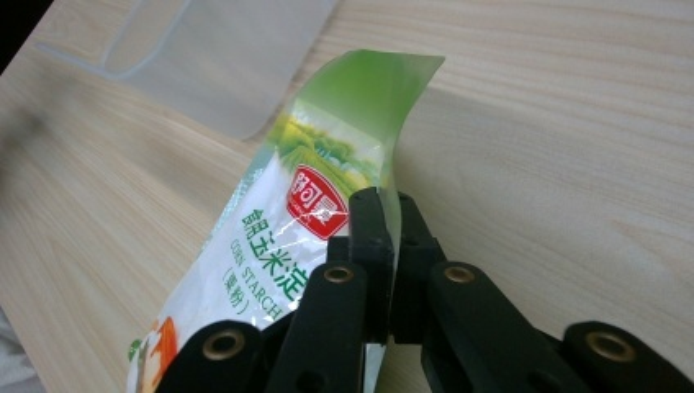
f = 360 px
For the log: distance between the spot at (87, 189) and the spot at (67, 254), in centimetres?
=> around 5.7 cm
Distance of the spot at (398, 230) relative to the spot at (524, 190), in centimetres?
=> around 11.1 cm
Which is further into the scene, the spot at (524, 190) or the spot at (398, 230)?
=> the spot at (524, 190)
Let me know the depth of the spot at (61, 359). Measure in centimetres.
=> around 25.0 cm
How far is it from the spot at (675, 97) over to the spot at (61, 359), in centimetres?
=> around 39.1 cm
The spot at (675, 97): more than 9.9 cm from the lens or not? Yes or no?
=> yes
